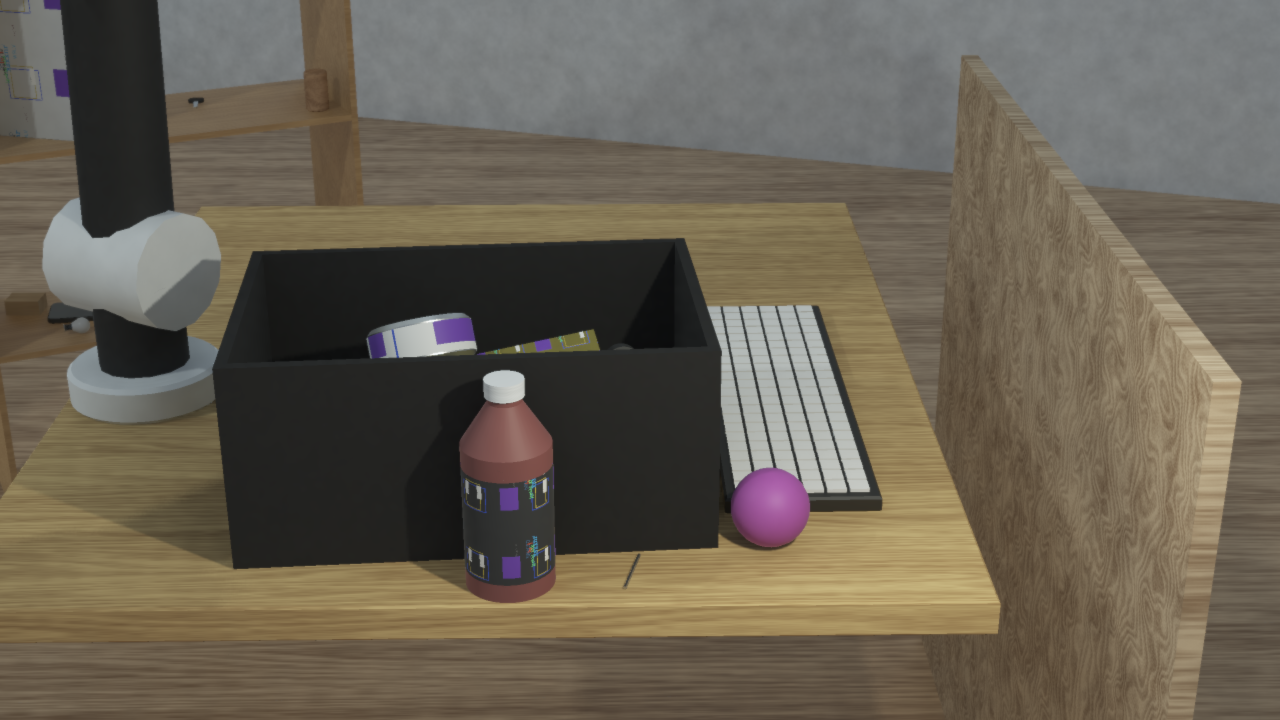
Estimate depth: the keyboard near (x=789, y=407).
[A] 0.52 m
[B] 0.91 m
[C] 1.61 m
[C]

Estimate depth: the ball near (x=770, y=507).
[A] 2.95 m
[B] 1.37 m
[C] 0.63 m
[B]

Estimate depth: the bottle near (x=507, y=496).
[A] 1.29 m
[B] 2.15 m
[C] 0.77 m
[A]

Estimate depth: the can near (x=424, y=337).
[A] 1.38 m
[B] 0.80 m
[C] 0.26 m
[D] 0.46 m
[A]

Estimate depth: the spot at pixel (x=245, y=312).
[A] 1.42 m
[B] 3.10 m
[A]

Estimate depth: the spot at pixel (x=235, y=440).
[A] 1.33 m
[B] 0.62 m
[A]

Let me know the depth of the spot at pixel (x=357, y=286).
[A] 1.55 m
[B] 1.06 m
[A]

